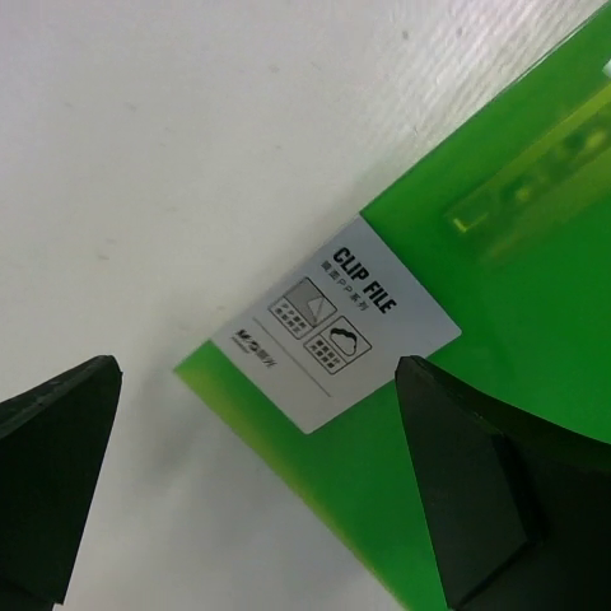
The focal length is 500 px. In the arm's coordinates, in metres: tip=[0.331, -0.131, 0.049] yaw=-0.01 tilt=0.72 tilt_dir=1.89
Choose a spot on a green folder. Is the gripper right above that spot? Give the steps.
Green folder: pixel (536, 223)
Where the gripper would land: (294, 329)
Offset right in the image ≈ 0.082 m
Offset up in the image ≈ 0.042 m
Image right, in the arm's axes = (cos(yaw), sin(yaw)) = (cos(-0.01), sin(-0.01)) = (1.000, -0.010)
Image up, in the arm's axes = (-sin(yaw), cos(yaw)) = (0.010, 1.000)
Move = offset right × image right + offset up × image up = 0.082 × (1.000, -0.010) + 0.042 × (0.010, 1.000) = (0.082, 0.041) m
Target = tip + move = (0.331, -0.131) + (0.082, 0.041) = (0.413, -0.090) m
Distance to move = √(0.082² + 0.041²) = 0.092 m
Lined up (within 0.02 m)? 0.092 ≥ 0.02, so no
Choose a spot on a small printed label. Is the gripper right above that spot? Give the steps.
Small printed label: pixel (327, 336)
Where the gripper would land: (294, 329)
Offset right in the image ≈ 0.015 m
Offset up in the image ≈ 0.002 m
Image right, in the arm's axes = (cos(yaw), sin(yaw)) = (cos(-0.01), sin(-0.01)) = (1.000, -0.010)
Image up, in the arm's axes = (-sin(yaw), cos(yaw)) = (0.010, 1.000)
Move = offset right × image right + offset up × image up = 0.015 × (1.000, -0.010) + 0.002 × (0.010, 1.000) = (0.015, 0.002) m
Target = tip + move = (0.331, -0.131) + (0.015, 0.002) = (0.346, -0.129) m
Distance to move = √(0.015² + 0.002²) = 0.015 m
Lined up (within 0.02 m)? 0.015 < 0.02, so yes
